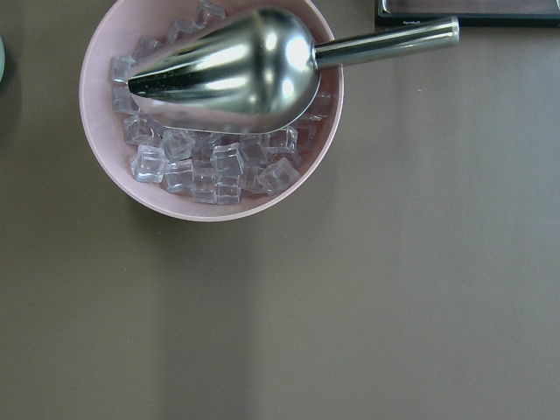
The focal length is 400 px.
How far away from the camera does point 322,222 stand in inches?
15.55

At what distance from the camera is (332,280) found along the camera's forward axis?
392 mm

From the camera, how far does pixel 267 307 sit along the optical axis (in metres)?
0.393

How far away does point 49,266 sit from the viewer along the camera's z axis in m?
0.404

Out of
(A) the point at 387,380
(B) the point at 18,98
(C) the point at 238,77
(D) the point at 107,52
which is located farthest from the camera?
(B) the point at 18,98

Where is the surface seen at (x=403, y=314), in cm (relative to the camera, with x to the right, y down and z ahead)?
(11.7, 10.1, 38.7)

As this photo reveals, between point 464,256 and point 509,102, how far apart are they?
0.157 metres

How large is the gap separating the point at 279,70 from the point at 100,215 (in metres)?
0.239

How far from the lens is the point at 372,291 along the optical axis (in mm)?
390

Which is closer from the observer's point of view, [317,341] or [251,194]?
[251,194]

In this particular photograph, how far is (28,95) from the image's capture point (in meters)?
0.413

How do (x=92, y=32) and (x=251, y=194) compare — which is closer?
(x=251, y=194)

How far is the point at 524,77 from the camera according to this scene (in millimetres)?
394

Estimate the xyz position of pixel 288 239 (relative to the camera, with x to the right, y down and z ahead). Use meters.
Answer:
(0.007, 0.030, 0.396)

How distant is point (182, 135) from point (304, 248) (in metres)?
0.156

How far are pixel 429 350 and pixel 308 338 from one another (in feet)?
0.377

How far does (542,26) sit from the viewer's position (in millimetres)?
394
